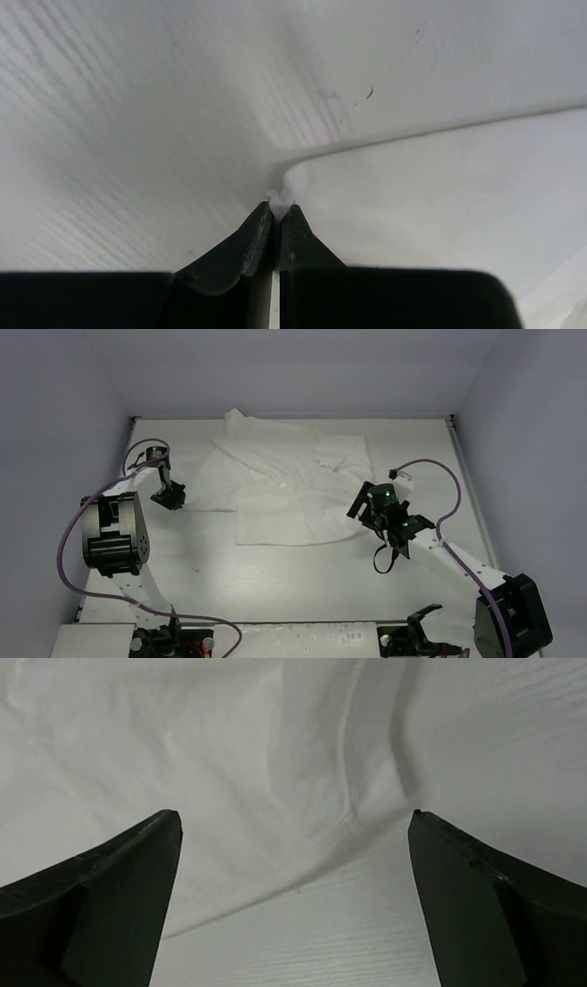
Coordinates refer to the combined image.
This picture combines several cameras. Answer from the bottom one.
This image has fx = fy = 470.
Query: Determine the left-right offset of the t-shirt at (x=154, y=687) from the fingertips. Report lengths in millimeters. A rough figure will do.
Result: 80 to the left
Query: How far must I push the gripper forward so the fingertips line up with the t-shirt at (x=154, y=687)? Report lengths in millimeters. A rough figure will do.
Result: 122
